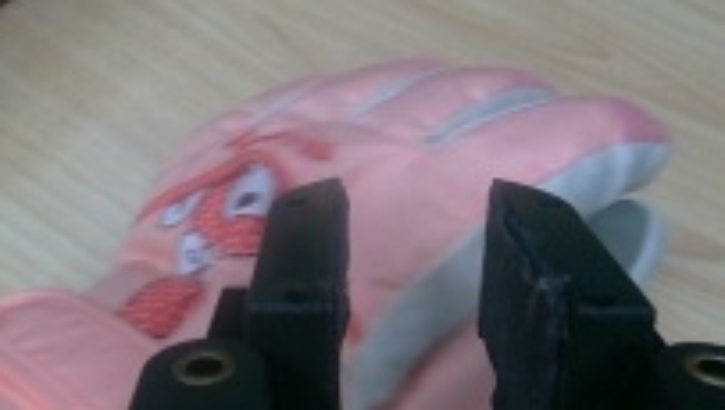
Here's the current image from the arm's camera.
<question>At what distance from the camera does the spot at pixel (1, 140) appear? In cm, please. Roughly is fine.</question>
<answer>27 cm.</answer>
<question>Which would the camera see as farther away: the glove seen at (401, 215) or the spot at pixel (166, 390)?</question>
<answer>The glove seen at (401, 215).</answer>
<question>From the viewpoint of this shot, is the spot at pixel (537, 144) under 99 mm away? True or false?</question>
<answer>False.</answer>
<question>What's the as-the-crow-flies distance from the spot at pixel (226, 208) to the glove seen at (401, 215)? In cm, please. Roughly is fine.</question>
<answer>4 cm.</answer>
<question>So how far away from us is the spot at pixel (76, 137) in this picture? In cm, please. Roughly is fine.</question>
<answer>27 cm.</answer>
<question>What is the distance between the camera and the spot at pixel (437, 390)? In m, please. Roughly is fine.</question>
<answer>0.14 m.</answer>
